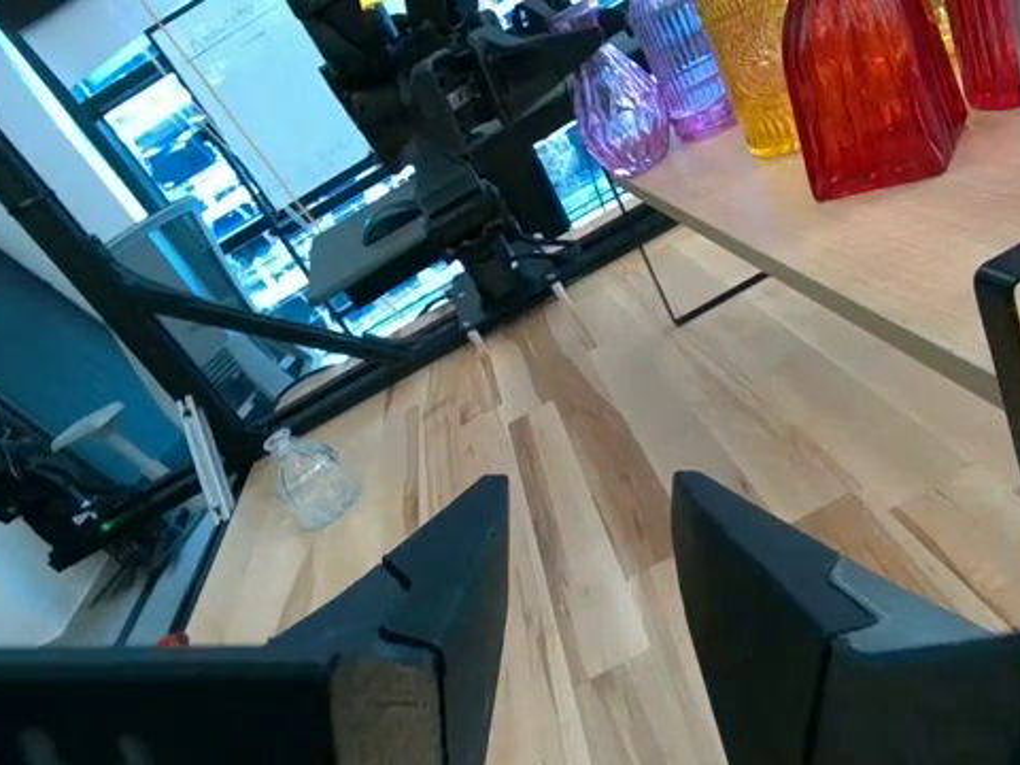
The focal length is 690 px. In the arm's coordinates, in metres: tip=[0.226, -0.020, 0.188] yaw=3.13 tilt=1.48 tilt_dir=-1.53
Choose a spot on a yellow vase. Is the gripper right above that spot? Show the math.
Yellow vase: pixel (749, 41)
Where the gripper would land: below the image
Gap right in the image ≈ 0.118 m
Gap up in the image ≈ 0.288 m
Image right, in the arm's axes = (cos(yaw), sin(yaw)) = (cos(3.13), sin(3.13)) = (-1.000, 0.012)
Image up, in the arm's axes = (-sin(yaw), cos(yaw)) = (-0.012, -1.000)
Move = gap right * image right + gap up * image up = 0.118 * (-1.000, 0.012) + 0.288 * (-0.012, -1.000) = (-0.121, -0.287) m
New position = tip + move = (0.226, -0.020) + (-0.121, -0.287) = (0.105, -0.307) m
Distance to move = sqrt((-0.121)^2 + (-0.287)^2) = 0.311 m
Lined up (within 0.02 m)? 0.311 >= 0.02, so no
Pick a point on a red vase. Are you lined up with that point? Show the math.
Red vase: pixel (876, 94)
Where the gripper would land: below the image
Gap right in the image ≈ 0.131 m
Gap up in the image ≈ 0.195 m
Image right, in the arm's axes = (cos(yaw), sin(yaw)) = (cos(3.13), sin(3.13)) = (-1.000, 0.012)
Image up, in the arm's axes = (-sin(yaw), cos(yaw)) = (-0.012, -1.000)
Move = gap right * image right + gap up * image up = 0.131 * (-1.000, 0.012) + 0.195 * (-0.012, -1.000) = (-0.133, -0.193) m
New position = tip + move = (0.226, -0.020) + (-0.133, -0.193) = (0.093, -0.213) m
Distance to move = sqrt((-0.133)^2 + (-0.193)^2) = 0.234 m
Lined up (within 0.02 m)? 0.234 >= 0.02, so no
